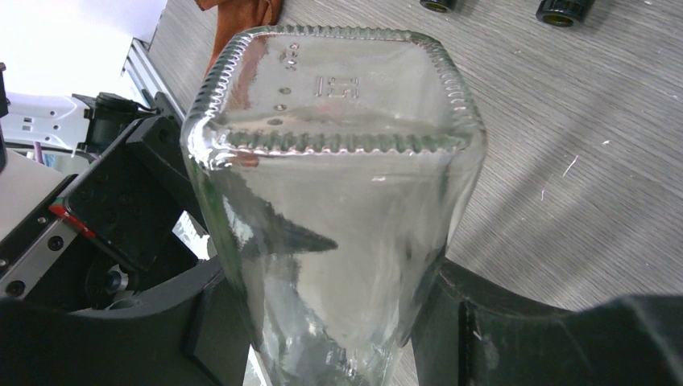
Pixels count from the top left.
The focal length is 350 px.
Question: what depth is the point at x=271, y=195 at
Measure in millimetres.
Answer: 64 millimetres.

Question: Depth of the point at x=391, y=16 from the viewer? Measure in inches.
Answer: 13 inches.

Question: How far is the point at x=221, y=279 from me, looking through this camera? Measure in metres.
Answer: 0.10 metres.

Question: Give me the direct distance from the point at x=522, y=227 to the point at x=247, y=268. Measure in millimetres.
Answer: 240 millimetres.

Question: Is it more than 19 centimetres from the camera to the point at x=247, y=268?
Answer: No.

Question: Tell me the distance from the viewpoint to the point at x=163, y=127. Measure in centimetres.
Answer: 17 centimetres.

